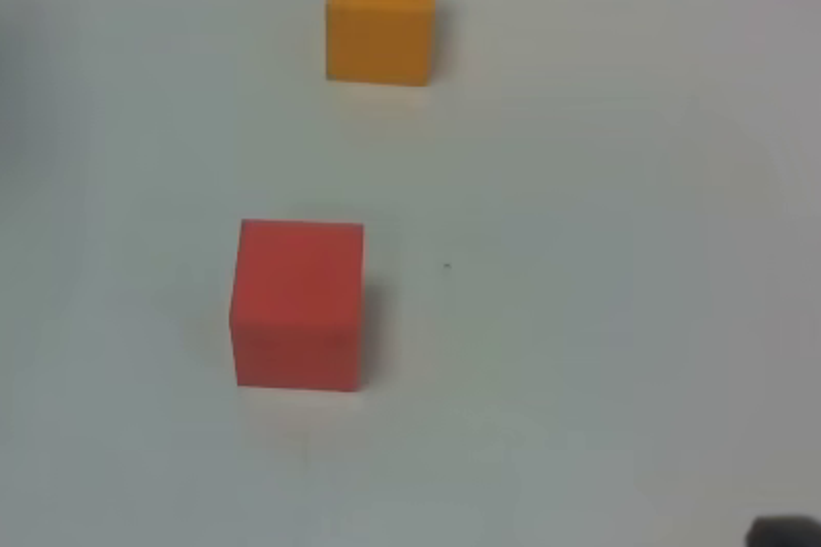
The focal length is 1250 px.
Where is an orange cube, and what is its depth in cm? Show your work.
Position in the image: (382, 7)
Edge pixels: (326, 7), (433, 13)
Apparent size = √((433 − 326)² + (13 − 7)²) = 107 px
Physical size ≈ 4.0 cm
Depth = focal length × physical size / apparent size = 1250 × 4.0 / 107 = 46.7 cm
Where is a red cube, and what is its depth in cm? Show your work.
Position in the image: (298, 308)
Edge pixels: (293, 389), (302, 222)
Apparent size = √((302 − 293)² + (389 − 222)²) = 167 px
Physical size ≈ 5.5 cm
Depth = focal length × physical size / apparent size = 1250 × 5.5 / 167 = 41.2 cm
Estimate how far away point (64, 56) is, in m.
0.515
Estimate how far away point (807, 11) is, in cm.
52.1
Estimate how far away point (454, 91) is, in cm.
49.8
